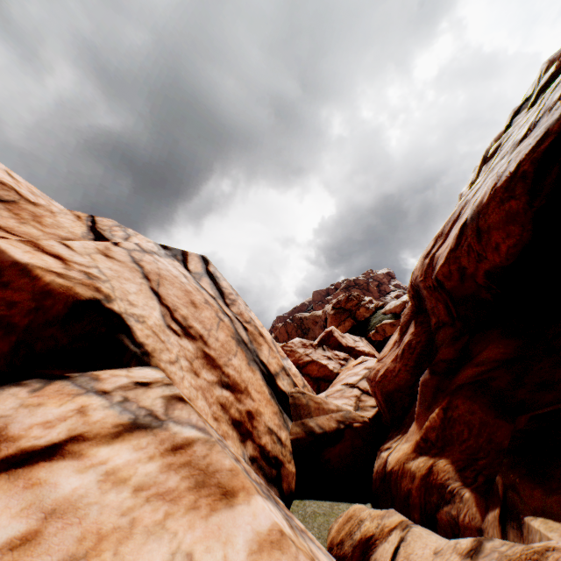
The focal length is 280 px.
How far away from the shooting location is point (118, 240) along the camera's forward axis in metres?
11.5

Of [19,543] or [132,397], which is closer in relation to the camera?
[19,543]

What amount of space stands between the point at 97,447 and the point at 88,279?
4543mm

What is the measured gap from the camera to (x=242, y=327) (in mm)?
13625

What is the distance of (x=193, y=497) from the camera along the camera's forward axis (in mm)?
3557

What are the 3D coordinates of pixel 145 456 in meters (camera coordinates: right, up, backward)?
(-1.96, -2.54, -4.05)

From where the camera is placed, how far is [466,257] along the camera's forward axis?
6.64 metres

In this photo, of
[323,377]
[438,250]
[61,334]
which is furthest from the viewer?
[323,377]

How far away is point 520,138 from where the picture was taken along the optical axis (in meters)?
6.48

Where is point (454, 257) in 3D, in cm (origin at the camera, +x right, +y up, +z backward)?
(431, 58, -695)

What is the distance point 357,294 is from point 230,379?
62.1 metres

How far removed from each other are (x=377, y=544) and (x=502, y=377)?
4.24 meters

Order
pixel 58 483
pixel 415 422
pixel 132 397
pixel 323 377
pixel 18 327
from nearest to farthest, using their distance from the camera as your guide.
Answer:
pixel 58 483 < pixel 132 397 < pixel 18 327 < pixel 415 422 < pixel 323 377

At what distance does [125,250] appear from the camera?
10.2 m

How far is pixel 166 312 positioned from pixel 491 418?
9.12 m

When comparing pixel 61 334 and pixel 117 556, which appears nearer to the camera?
pixel 117 556

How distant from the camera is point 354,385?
1830 cm

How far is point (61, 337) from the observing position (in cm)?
607

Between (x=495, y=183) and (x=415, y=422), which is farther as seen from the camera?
(x=415, y=422)

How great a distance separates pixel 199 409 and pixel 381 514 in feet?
16.7

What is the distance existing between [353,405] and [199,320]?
35.5 ft

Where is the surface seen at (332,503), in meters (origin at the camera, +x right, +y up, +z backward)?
(1.76, -7.54, -9.48)

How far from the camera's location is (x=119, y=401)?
508 centimetres
